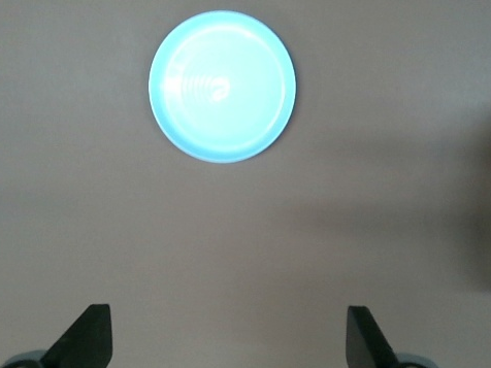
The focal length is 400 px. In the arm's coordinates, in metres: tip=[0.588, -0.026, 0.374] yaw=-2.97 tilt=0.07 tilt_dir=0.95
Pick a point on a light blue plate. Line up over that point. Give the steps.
Light blue plate: pixel (222, 72)
Where the gripper would land: (260, 185)
Offset right in the picture ≈ -0.044 m
Offset up in the picture ≈ 0.149 m
Picture right, in the arm's axes = (cos(yaw), sin(yaw)) = (cos(-2.97), sin(-2.97)) = (-0.985, -0.171)
Picture up, in the arm's axes = (-sin(yaw), cos(yaw)) = (0.171, -0.985)
Move = offset right * picture right + offset up * picture up = -0.044 * (-0.985, -0.171) + 0.149 * (0.171, -0.985) = (0.069, -0.139) m
Goal = tip + move = (0.588, -0.026) + (0.069, -0.139) = (0.657, -0.165) m
Length of the move = sqrt(0.069^2 + (-0.139)^2) = 0.155 m
Already lined up (within 0.02 m)? 0.155 >= 0.02, so no
